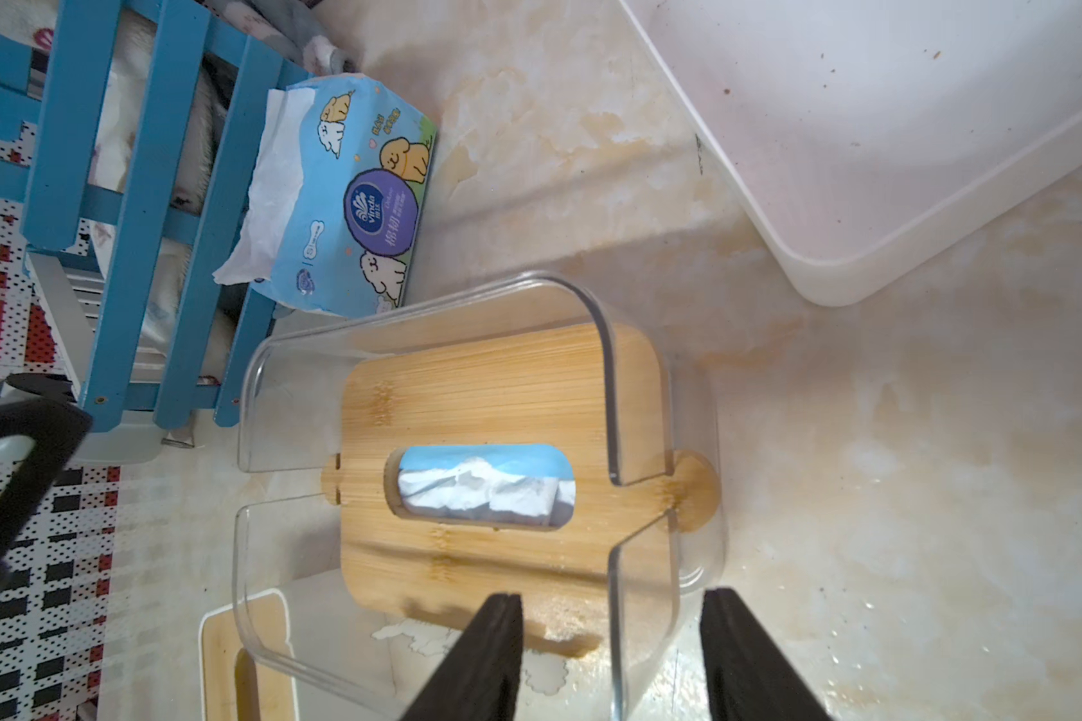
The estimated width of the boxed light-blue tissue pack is 11.7 centimetres.
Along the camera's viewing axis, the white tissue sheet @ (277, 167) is 28.9 centimetres out.
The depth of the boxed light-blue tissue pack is 25.9 centimetres.
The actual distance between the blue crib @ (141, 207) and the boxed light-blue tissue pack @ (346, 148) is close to 17.0 centimetres.
